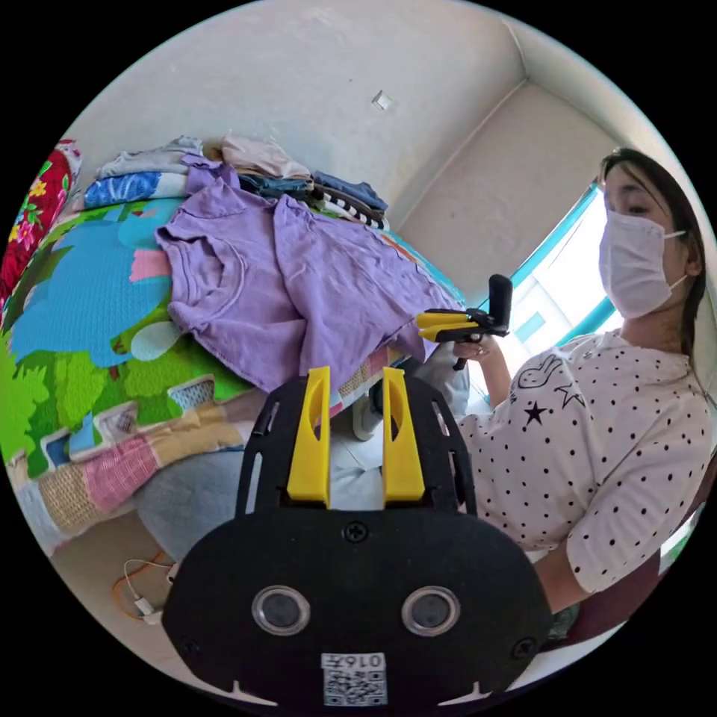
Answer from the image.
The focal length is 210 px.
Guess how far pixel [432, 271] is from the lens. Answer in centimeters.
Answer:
approx. 107.2 centimeters
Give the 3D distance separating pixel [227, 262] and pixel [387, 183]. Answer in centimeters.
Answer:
approx. 192.0 centimeters
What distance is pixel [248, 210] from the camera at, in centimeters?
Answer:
approx. 44.3 centimeters
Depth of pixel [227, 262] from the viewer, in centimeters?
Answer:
approx. 30.0 centimeters
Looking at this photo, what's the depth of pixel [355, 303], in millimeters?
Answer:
approx. 428 millimeters
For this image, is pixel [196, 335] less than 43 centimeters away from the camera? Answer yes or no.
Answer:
yes
